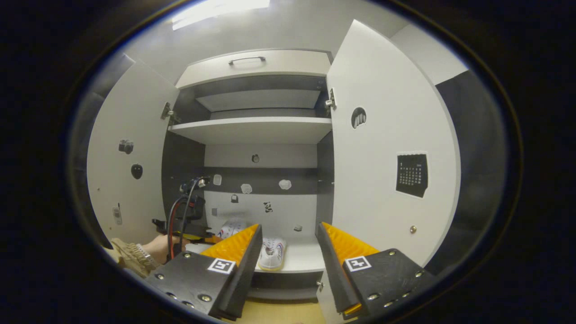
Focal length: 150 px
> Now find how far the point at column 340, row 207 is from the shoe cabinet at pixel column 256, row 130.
Roughly 0.318 metres in a straight line.
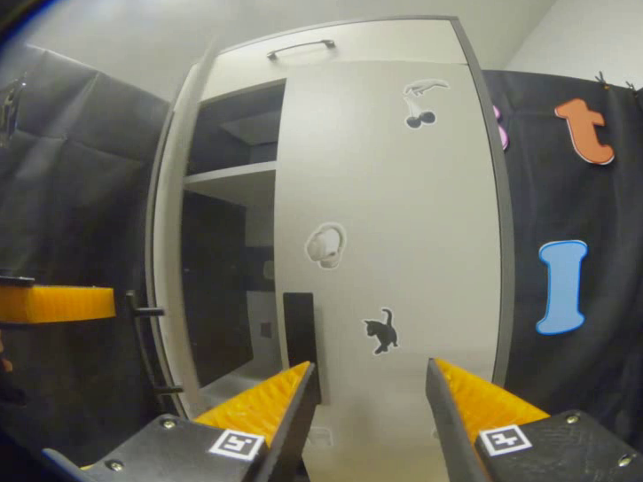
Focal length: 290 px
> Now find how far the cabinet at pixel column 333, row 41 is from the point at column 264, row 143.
Roughly 0.362 metres in a straight line.
